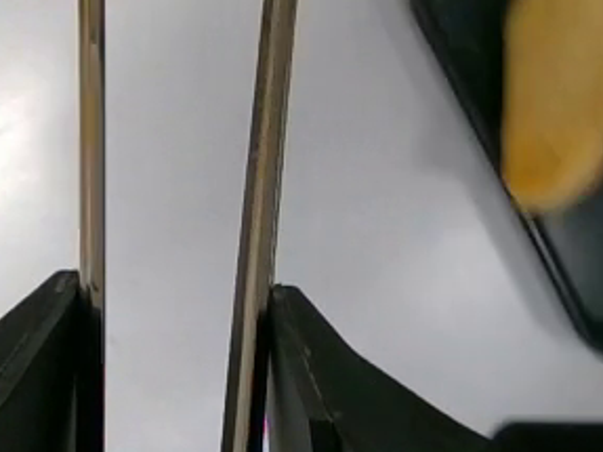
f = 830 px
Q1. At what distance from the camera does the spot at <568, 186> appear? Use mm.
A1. about 380 mm

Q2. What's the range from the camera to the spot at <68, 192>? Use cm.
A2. about 35.7 cm

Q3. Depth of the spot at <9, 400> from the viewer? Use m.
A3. about 0.090 m

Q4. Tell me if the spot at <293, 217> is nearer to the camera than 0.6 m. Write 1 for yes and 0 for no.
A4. 1

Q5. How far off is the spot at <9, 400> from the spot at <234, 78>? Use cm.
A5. about 29.0 cm

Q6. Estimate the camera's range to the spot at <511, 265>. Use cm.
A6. about 41.4 cm

